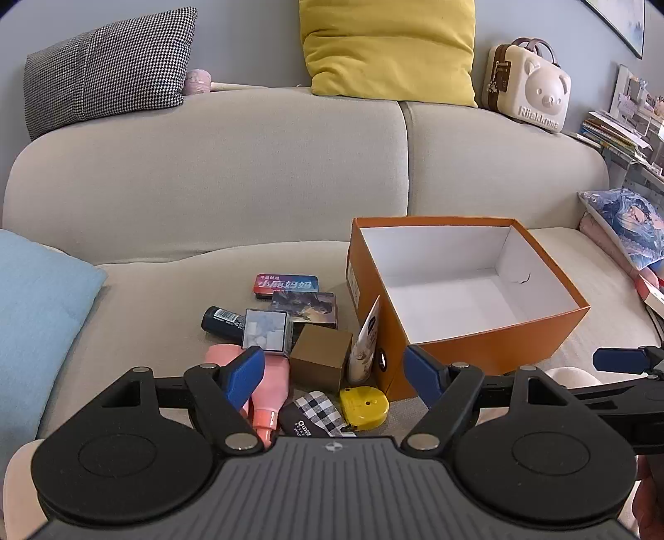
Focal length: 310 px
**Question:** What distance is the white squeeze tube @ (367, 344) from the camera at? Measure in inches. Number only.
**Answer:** 12.4

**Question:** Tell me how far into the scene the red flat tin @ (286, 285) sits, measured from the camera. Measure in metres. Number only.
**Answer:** 0.447

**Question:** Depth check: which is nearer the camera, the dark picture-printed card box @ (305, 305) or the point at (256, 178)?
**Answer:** dark picture-printed card box @ (305, 305)

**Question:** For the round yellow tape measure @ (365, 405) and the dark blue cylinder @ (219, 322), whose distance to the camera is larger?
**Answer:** dark blue cylinder

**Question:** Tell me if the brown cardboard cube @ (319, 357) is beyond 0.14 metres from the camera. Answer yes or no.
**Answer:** yes

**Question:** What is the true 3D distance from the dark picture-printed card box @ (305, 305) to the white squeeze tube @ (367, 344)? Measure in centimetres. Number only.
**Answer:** 12.9

